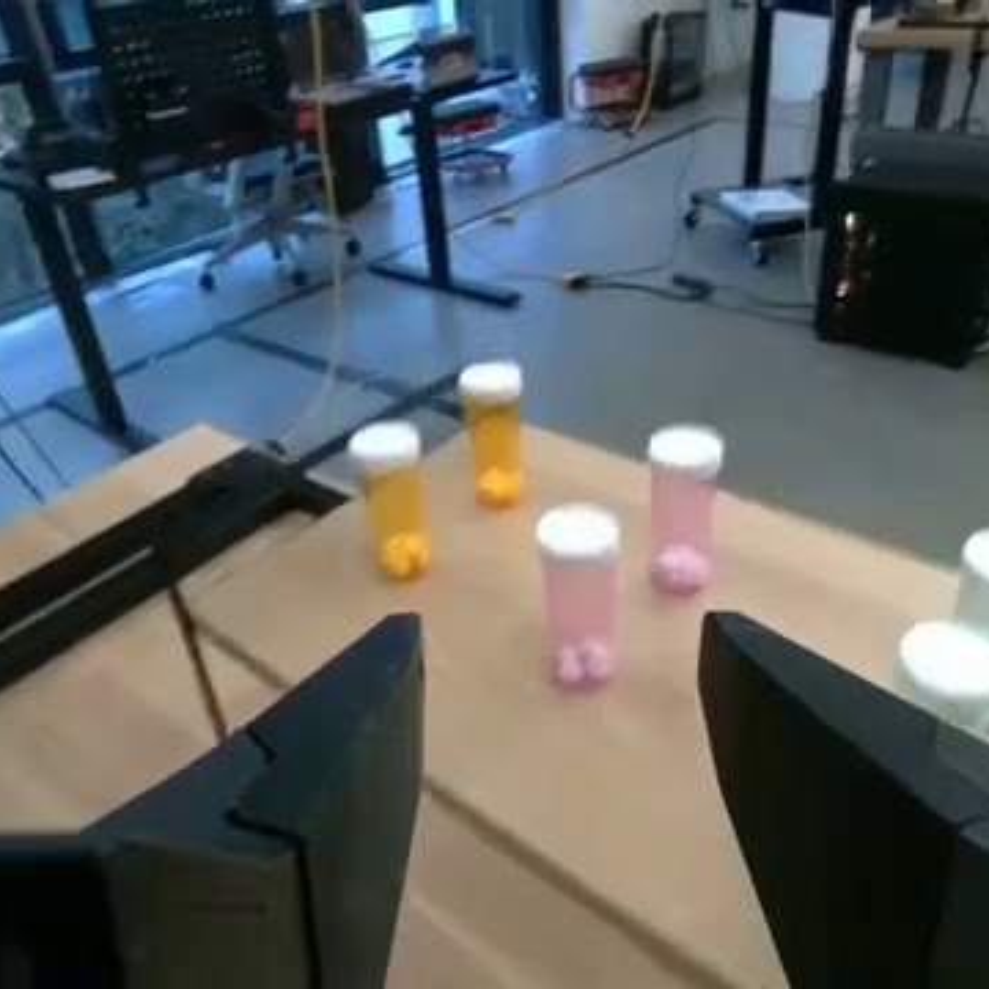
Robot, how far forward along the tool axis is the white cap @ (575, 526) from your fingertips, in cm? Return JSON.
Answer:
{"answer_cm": 16.6}
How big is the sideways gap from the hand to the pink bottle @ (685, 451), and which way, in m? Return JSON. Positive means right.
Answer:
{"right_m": 0.056}
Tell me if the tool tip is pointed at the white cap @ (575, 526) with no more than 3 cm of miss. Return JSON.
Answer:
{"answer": false}
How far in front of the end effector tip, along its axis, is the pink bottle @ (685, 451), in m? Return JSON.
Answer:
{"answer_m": 0.204}
